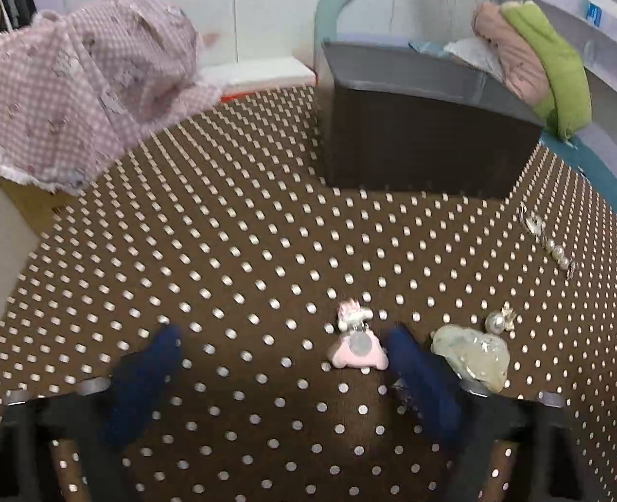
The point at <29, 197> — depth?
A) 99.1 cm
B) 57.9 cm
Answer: B) 57.9 cm
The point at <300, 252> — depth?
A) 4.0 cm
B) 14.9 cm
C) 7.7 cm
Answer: B) 14.9 cm
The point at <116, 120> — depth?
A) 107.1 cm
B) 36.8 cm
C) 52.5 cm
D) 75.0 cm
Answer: C) 52.5 cm
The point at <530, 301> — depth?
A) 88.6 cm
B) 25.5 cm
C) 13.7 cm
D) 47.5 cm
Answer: C) 13.7 cm
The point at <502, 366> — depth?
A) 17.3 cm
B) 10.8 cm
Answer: B) 10.8 cm
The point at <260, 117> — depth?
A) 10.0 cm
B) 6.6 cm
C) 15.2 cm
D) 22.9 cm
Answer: D) 22.9 cm
